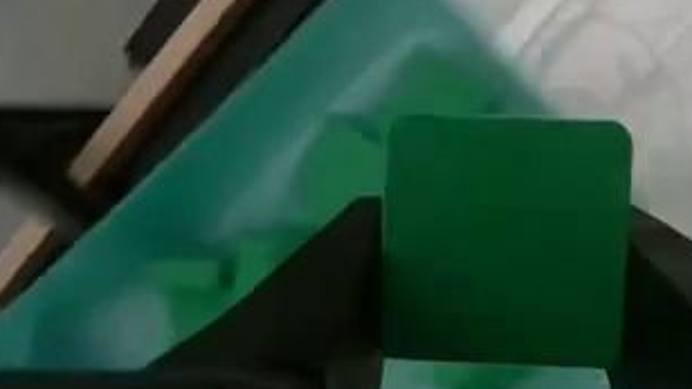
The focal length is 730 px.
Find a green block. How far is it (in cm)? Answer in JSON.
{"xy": [508, 241], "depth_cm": 8.1}
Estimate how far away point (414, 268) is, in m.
0.082
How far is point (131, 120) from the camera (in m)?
0.268
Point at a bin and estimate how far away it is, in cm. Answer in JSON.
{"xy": [243, 266], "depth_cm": 24.8}
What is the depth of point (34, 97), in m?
1.280
